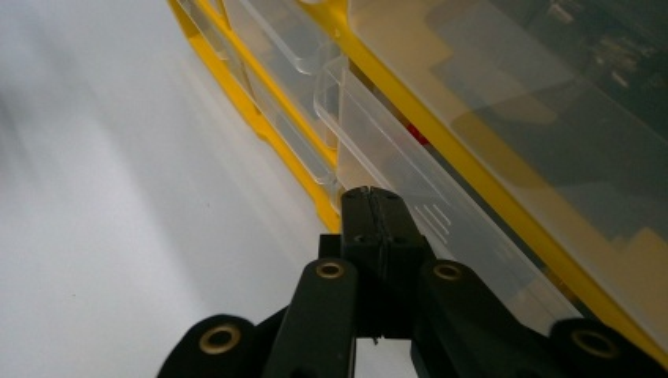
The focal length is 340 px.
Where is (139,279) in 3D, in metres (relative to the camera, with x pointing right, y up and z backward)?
(-0.160, -0.075, -0.281)

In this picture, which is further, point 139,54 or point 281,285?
point 139,54

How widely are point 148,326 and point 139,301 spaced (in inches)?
0.88

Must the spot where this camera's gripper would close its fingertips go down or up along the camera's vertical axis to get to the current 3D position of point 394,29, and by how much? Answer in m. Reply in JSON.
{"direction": "up", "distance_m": 0.051}

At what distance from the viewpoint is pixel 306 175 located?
0.29 m

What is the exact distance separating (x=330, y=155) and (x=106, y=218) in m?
0.23

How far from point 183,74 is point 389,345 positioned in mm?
332

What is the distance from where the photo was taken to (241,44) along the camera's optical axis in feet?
0.72

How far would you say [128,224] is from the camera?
0.30m

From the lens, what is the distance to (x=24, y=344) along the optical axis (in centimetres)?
26.3

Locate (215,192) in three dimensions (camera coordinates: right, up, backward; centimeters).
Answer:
(-10.8, -0.4, -31.1)

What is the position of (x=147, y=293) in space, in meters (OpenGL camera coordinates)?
(-0.152, -0.086, -0.277)

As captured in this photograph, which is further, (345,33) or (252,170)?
(252,170)

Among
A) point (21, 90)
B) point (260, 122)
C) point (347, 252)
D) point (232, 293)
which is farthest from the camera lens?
point (21, 90)

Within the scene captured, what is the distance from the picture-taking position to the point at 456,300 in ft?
0.21

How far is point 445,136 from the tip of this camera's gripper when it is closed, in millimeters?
36

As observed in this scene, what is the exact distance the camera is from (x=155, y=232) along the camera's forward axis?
0.30 metres

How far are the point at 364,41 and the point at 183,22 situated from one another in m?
0.31

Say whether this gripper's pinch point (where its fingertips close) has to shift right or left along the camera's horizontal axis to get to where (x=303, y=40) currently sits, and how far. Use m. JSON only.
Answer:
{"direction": "left", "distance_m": 0.020}

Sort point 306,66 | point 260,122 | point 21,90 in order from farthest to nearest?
point 21,90
point 260,122
point 306,66

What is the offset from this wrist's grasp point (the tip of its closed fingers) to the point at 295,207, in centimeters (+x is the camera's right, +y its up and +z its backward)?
(-4.3, -1.0, -19.2)

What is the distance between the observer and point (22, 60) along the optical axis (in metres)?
0.37

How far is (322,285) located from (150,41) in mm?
417

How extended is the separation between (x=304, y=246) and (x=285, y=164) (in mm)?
75

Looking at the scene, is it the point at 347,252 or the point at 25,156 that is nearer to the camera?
the point at 347,252

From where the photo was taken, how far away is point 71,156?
0.33 meters

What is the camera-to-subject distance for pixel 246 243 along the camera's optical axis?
0.29 m
